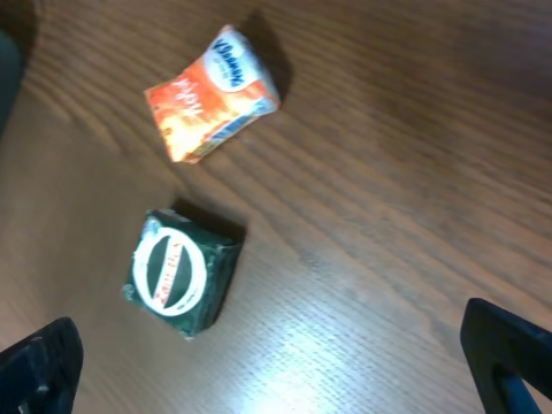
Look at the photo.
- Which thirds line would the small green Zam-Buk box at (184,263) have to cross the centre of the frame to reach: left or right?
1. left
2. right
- 2
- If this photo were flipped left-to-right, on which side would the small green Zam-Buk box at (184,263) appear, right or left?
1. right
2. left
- 1
